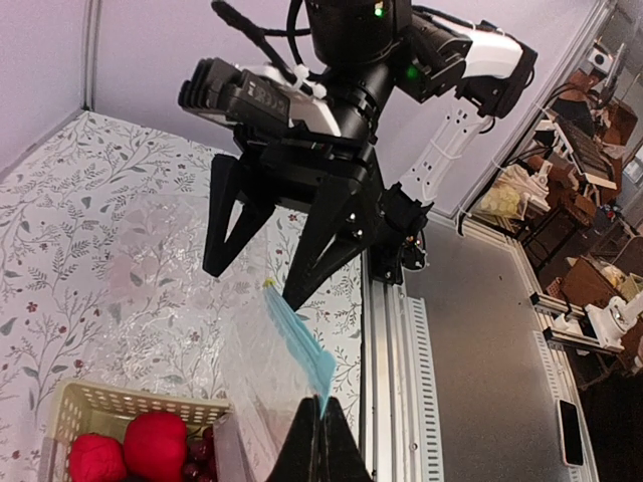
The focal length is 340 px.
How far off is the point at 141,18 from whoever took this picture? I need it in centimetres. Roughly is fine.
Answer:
58 centimetres.
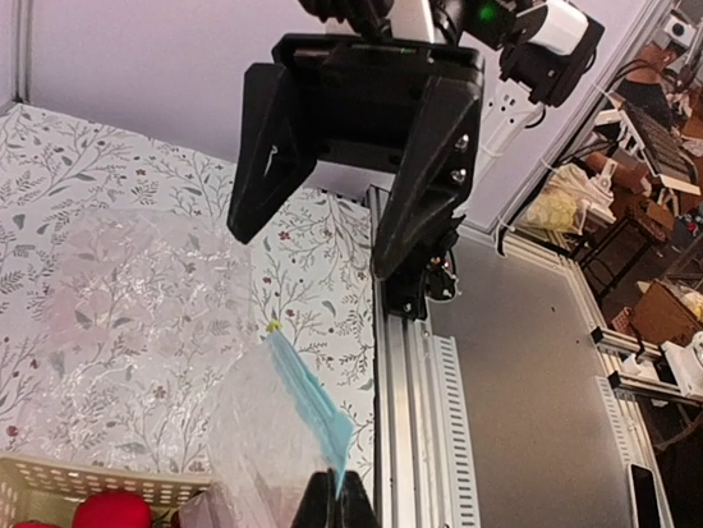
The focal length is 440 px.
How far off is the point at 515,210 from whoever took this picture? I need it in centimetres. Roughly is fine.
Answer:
85 centimetres.
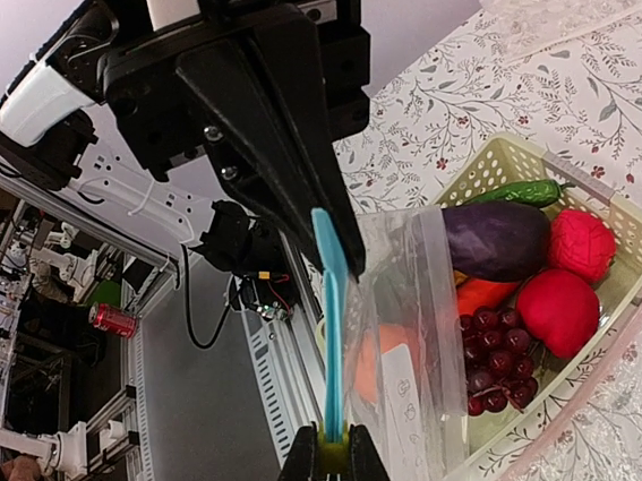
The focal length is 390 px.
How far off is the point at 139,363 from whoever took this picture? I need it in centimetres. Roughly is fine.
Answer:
78 centimetres.
